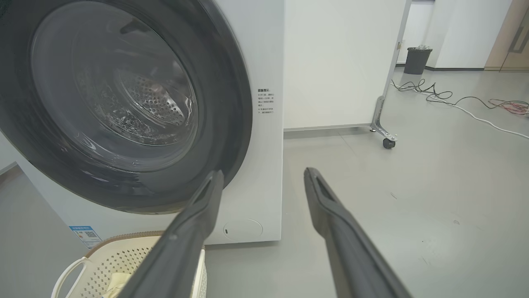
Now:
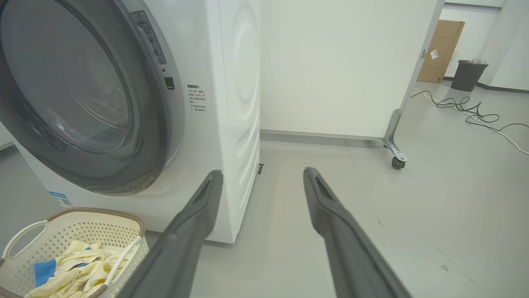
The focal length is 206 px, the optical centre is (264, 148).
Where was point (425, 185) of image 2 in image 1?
[415, 158]
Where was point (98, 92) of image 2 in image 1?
[142, 107]
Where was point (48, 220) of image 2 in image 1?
[87, 256]
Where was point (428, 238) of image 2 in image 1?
[434, 200]
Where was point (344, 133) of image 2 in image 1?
[337, 123]
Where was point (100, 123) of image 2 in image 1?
[139, 141]
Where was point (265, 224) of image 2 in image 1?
[299, 215]
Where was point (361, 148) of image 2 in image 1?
[349, 135]
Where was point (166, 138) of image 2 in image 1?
[247, 142]
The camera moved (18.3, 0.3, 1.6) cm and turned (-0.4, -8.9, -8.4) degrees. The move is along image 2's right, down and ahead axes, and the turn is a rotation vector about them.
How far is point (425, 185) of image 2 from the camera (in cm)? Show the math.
Same point in image 1: (415, 158)
Lens distortion: small
With the camera's turn undone = (415, 158) rotated by (0.4, 8.9, 8.4) degrees = (467, 185)
Shift in x = 467 - 425 = 42 px
Pixels from centre = 467 - 264 = 203 px
Depth = (focal length · move right - pixels from centre · move ahead) / shift = (206 · 18.3 - 203 · 1.6) / 42 = (3769.8 - 324.8) / 42 = 3445 / 42 = 82.0 cm
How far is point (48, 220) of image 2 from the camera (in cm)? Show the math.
Same point in image 1: (87, 256)
Lens distortion: too large to triangulate
Estimated depth ≈ 48.2 cm
